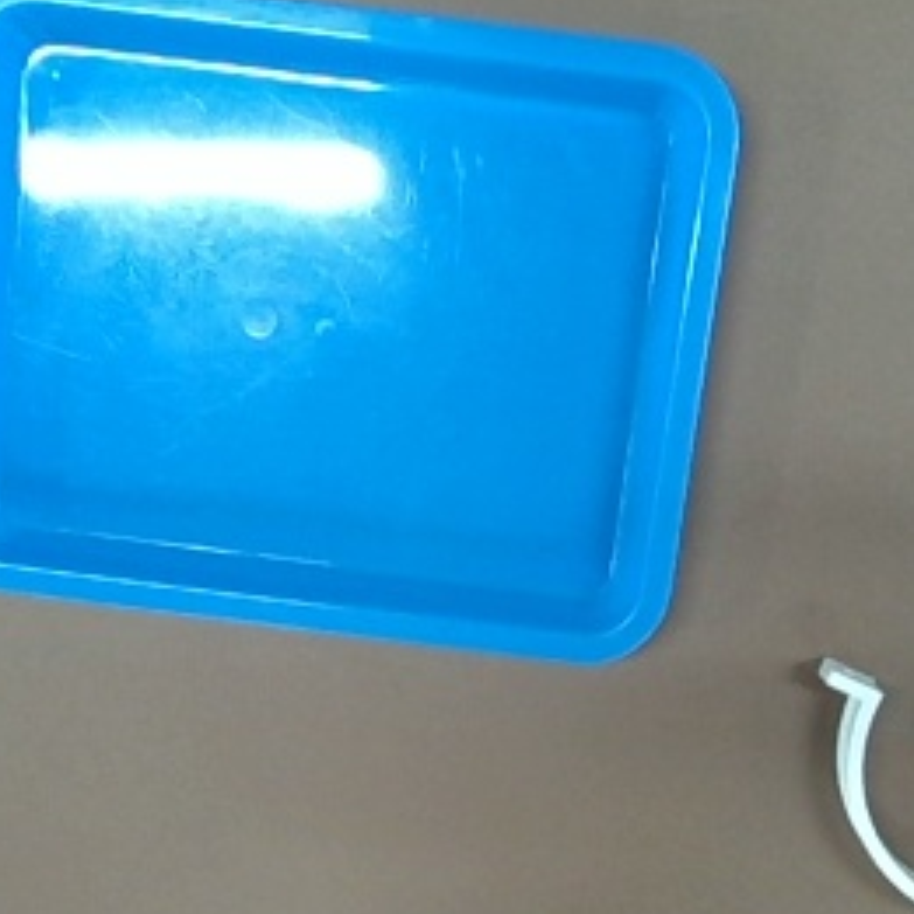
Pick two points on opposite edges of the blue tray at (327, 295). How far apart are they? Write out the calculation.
Physical size ≈ 25.8 cm
Edge pixels: (278, 620), (353, 12)
Size in pixels = √((353 − 278)² + (620 − 12)²) = 613 px
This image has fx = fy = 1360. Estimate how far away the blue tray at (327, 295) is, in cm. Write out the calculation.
Distance from the camera = focal length × physical size ÷ size in pixels = 1360 × 25.8 ÷ 613 = 57.2 cm
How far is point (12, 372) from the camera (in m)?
0.611
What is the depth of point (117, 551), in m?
0.615
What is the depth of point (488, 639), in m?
0.602
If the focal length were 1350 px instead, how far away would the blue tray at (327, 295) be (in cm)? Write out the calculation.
Distance from the camera = focal length × physical size ÷ size in pixels = 1350 × 25.8 ÷ 613 = 56.8 cm
